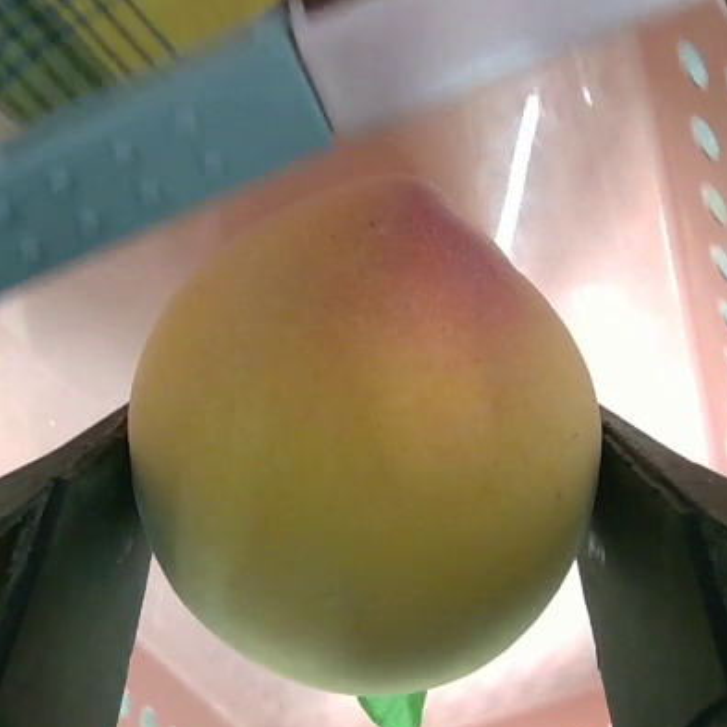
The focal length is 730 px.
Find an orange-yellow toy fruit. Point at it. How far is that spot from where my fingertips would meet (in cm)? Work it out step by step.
Where the fingertips would meet: pixel (367, 418), depth: about 14.9 cm
Orange-yellow toy fruit: pixel (363, 426), depth: about 9.3 cm
Forward = object depth - fingertip depth = 9.3 - 14.9 = -5.6 cm
Right of the fingertips: about -0.1 cm
Down from the fingertips: about -0.6 cm
Total distance = sqrt(forward^2 + right^2 + down^2) = sqrt((-5.6)^2 + (-0.1)^2 + (-0.6)^2) = 5.6 cm
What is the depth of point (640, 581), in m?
0.105
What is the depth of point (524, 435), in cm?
9.8
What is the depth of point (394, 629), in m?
0.098
